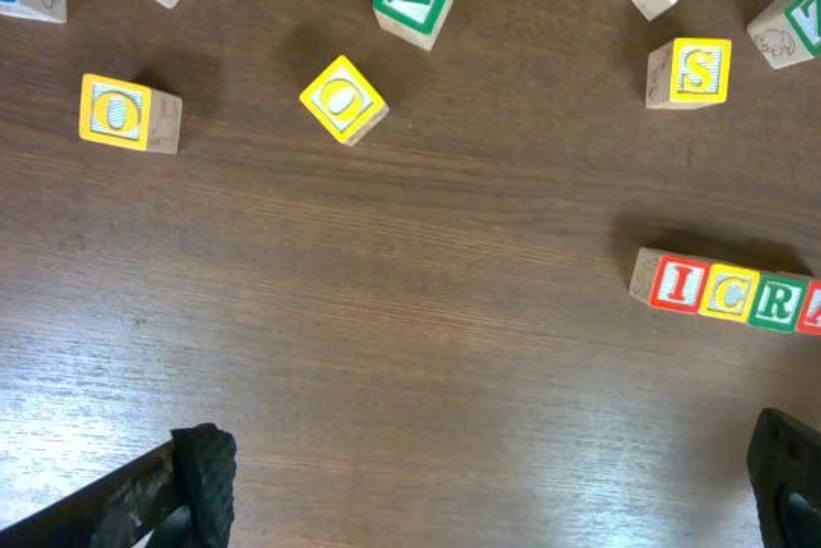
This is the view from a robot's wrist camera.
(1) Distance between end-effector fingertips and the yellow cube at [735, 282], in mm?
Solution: 234 mm
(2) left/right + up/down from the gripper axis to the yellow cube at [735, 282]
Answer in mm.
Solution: right: 146 mm and down: 53 mm
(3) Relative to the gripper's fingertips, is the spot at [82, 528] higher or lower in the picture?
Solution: lower
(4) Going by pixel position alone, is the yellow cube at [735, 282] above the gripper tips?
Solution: yes
